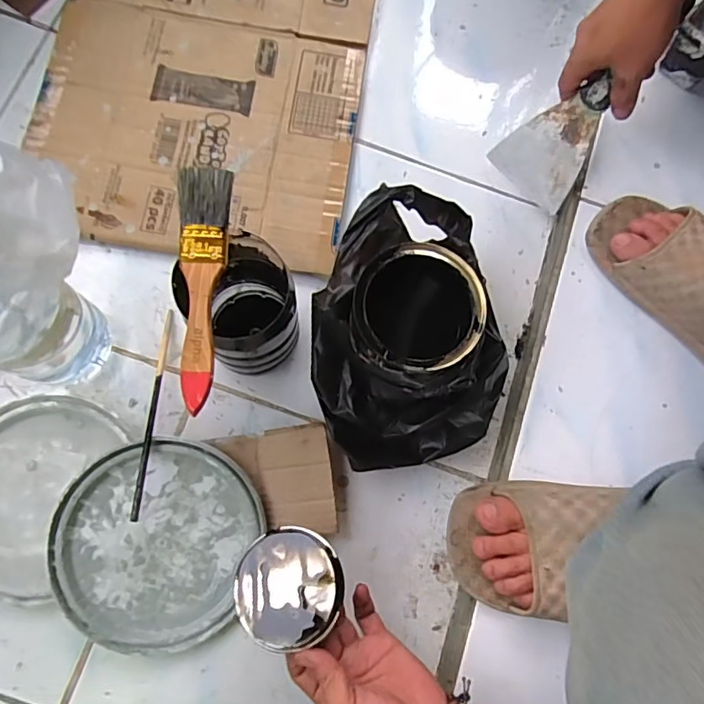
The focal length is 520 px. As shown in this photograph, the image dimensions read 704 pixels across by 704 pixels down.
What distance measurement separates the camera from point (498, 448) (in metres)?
0.50

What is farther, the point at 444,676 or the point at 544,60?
the point at 544,60

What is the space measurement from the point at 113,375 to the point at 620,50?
52.3 cm

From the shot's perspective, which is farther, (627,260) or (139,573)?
(627,260)

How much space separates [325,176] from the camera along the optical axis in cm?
54.9

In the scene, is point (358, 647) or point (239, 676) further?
point (239, 676)

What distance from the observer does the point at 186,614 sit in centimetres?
45.5

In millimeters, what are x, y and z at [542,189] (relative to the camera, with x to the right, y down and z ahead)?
(200, -171, 551)

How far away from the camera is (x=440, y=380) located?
0.39 metres

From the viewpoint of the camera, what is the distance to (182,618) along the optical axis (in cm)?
45.4

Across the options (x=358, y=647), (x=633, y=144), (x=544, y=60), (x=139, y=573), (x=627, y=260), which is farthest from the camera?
(x=544, y=60)

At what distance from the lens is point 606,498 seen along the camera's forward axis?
16.85 inches

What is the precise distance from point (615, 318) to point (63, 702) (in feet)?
2.00

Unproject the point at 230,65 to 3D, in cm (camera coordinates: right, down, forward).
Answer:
(-13.2, -31.1, 57.0)

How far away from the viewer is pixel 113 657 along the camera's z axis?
0.45 m

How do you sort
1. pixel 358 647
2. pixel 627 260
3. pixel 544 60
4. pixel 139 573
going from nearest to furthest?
1. pixel 358 647
2. pixel 139 573
3. pixel 627 260
4. pixel 544 60

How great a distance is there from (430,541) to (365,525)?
63mm

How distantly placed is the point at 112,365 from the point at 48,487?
123 mm

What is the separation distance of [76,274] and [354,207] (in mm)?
287

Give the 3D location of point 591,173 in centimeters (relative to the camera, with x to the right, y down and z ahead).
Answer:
(25.2, -18.8, 55.1)

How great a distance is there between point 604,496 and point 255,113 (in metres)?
0.51

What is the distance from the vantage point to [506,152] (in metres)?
0.56

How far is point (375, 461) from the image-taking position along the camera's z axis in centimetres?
46.2
